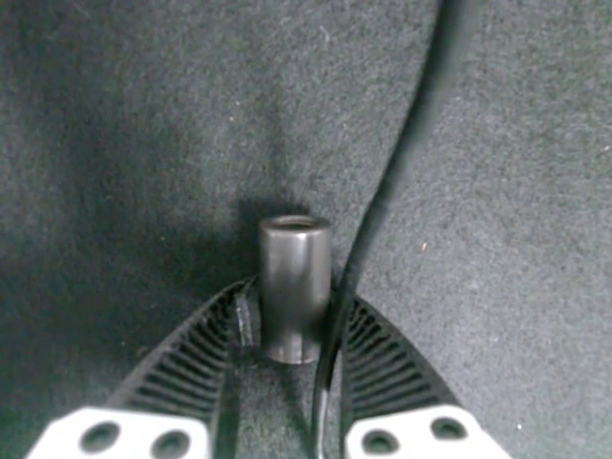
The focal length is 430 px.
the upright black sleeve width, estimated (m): 0.02
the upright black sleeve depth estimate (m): 0.10
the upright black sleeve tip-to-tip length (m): 0.04
